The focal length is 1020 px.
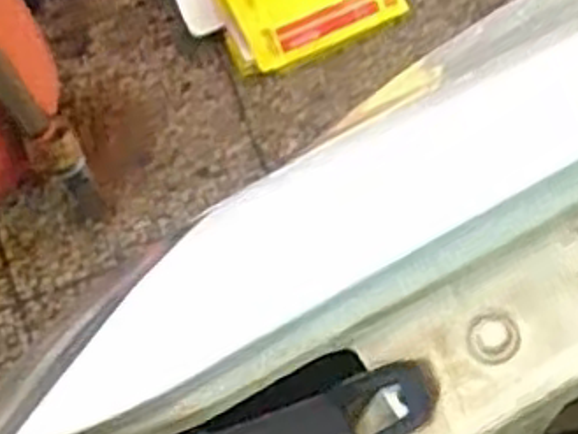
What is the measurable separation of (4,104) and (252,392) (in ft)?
3.24

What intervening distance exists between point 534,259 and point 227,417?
120 millimetres

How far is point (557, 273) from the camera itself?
13.85 inches

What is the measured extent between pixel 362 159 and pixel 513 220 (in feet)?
0.26

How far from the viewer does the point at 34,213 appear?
1495 millimetres

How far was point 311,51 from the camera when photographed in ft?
4.99

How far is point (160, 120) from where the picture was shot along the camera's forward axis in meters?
1.52

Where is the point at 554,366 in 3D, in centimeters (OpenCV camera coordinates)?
(9.0, 5.0, 34.0)

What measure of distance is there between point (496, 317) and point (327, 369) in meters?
0.06

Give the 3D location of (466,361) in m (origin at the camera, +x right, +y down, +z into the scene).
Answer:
(0.061, 0.049, 0.345)

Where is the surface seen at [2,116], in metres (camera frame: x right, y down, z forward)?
(-0.352, -0.122, 1.294)

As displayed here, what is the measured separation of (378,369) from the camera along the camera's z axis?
1.149ft

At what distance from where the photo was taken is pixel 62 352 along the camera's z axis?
14.43 inches

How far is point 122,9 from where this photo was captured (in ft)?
5.18

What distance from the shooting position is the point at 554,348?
34.5cm

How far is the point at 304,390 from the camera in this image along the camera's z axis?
35.4 centimetres

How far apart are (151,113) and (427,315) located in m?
1.21
